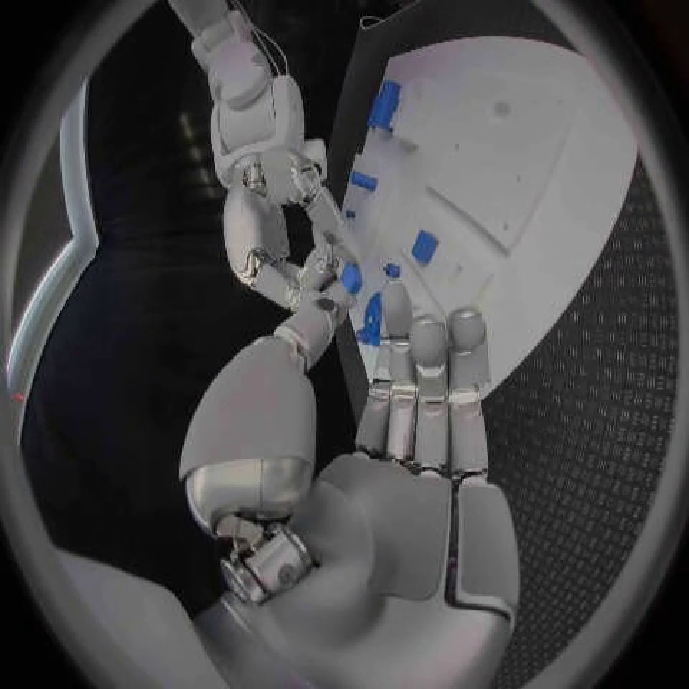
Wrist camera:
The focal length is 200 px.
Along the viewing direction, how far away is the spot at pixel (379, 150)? about 10 inches
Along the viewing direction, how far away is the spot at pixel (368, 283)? about 12 inches
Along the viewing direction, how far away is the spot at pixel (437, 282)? about 7 inches
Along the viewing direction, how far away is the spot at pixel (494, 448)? about 5 inches
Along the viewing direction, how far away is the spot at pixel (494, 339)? about 5 inches
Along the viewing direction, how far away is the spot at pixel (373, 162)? about 10 inches
